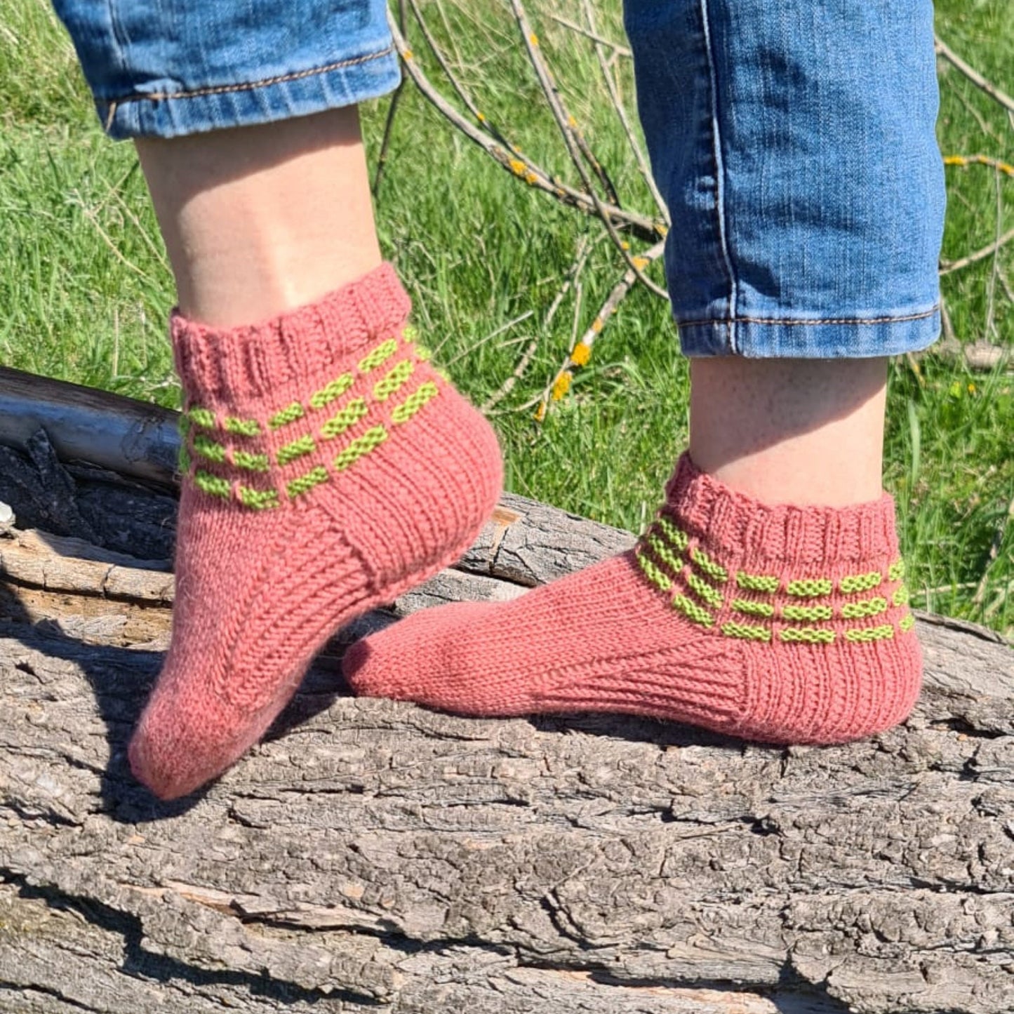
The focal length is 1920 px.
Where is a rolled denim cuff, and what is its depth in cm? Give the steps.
Position in the image: (250, 98)
Opposite edges: (104, 125), (400, 74)
Size in pixels = sqrt((400 - 104)^2 + (125 - 74)^2) = 300 px
Actual size: about 10.9 cm
Depth = focal length * actual size / size in pixels = 1920 * 10.9 / 300 = 69.8 cm
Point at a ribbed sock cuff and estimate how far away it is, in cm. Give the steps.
Position in the image: (287, 342)
Opposite edges: (182, 378), (410, 301)
Size in pixels = sqrt((410 - 182)^2 + (378 - 301)^2) = 241 px
Actual size: about 9.6 cm
Depth = focal length * actual size / size in pixels = 1920 * 9.6 / 241 = 76.5 cm
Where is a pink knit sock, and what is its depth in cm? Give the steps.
Position in the image: (685, 629)
Opposite edges: (345, 665), (904, 604)
Size in pixels = sqrt((904 - 345)^2 + (665 - 604)^2) = 562 px
Actual size: about 24.7 cm
Depth = focal length * actual size / size in pixels = 1920 * 24.7 / 562 = 84.4 cm
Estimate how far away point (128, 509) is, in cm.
110.6
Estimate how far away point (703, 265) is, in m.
0.767
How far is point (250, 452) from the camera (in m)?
0.775
